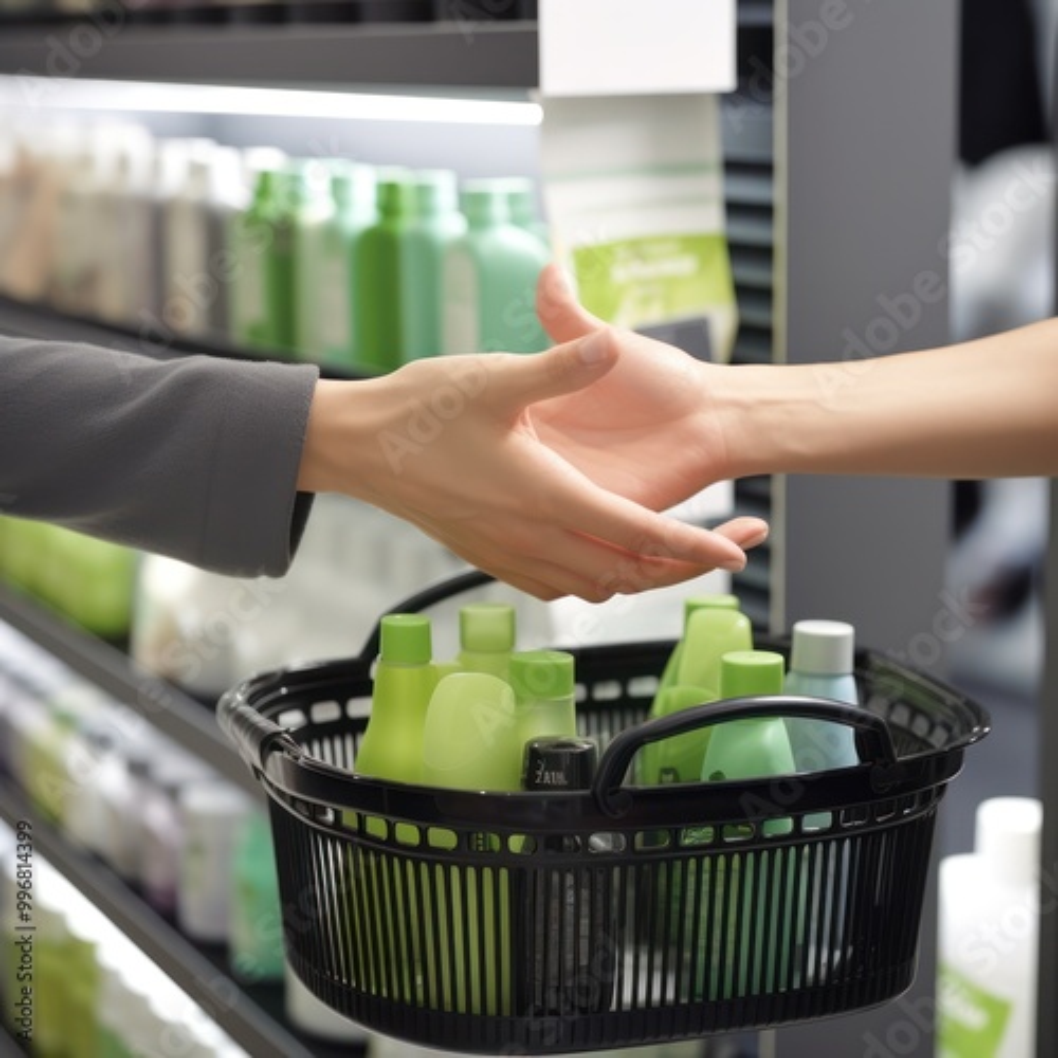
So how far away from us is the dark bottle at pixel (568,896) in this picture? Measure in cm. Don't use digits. One hundred thirty centimetres.
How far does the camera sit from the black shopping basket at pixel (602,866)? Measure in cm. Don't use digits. One hundred twenty-nine centimetres.
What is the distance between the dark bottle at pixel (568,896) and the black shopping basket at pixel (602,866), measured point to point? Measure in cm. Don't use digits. Three centimetres.
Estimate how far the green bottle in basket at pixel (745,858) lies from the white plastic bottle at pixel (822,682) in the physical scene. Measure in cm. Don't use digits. Fourteen centimetres.
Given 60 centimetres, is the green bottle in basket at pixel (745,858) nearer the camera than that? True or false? False.
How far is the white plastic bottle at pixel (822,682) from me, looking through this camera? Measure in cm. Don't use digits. One hundred forty-two centimetres.
